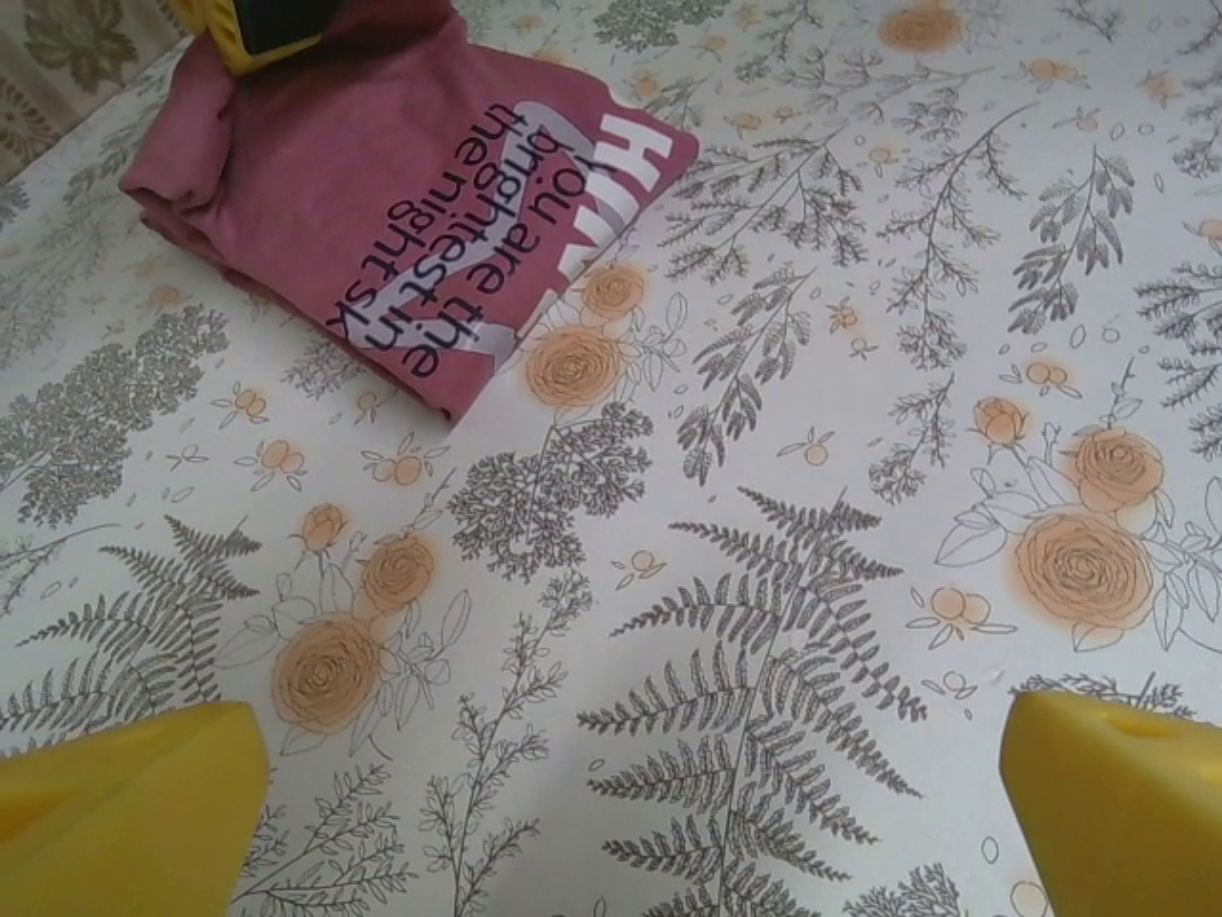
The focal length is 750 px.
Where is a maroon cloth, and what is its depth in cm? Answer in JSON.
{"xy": [417, 182], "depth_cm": 32.7}
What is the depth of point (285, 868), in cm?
22.7
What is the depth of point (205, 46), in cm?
28.4
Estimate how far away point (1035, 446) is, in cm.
25.6
